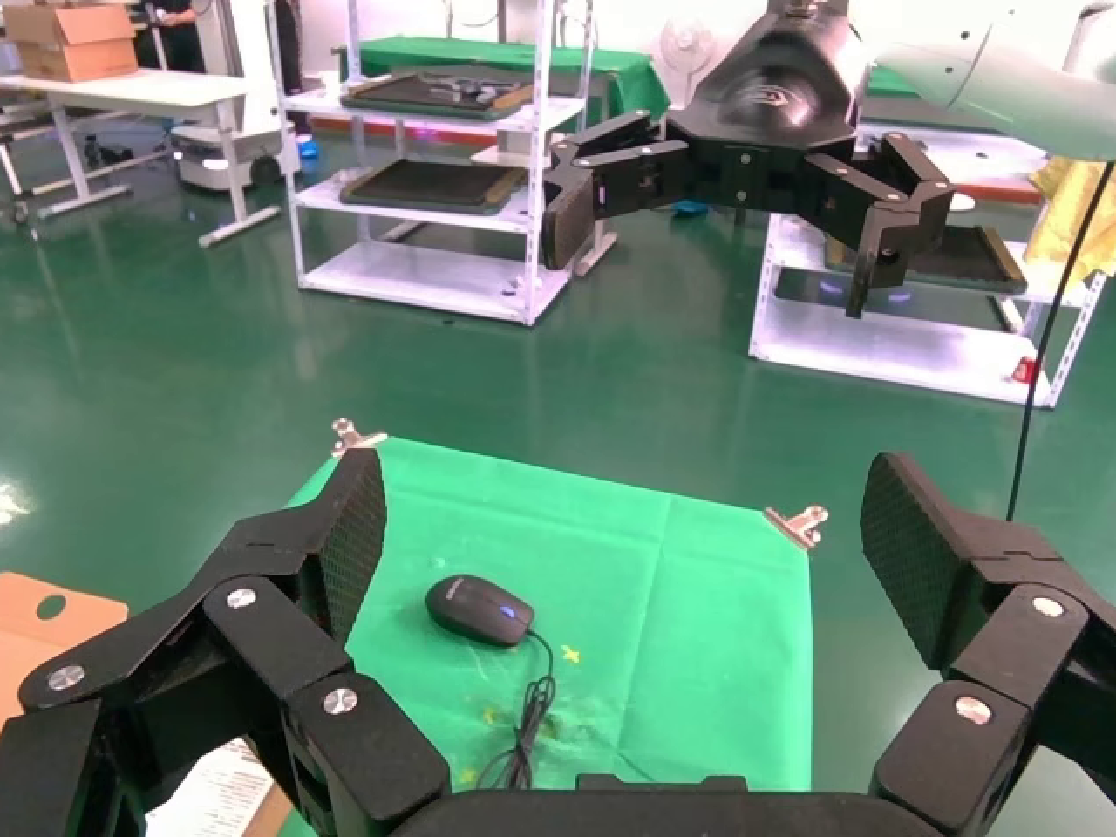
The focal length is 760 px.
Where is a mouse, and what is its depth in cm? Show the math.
Pixel: (475, 609)
Opposite edges: (432, 587), (526, 634)
Apparent size = √((526 - 432)² + (634 - 587)²) = 105 px
Real size ≈ 10.2 cm
Distance = focal length · real size / apparent size = 760 · 10.2 / 105 = 73.8 cm
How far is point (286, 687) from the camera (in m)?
0.089
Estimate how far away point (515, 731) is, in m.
0.645
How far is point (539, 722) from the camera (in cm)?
65.1
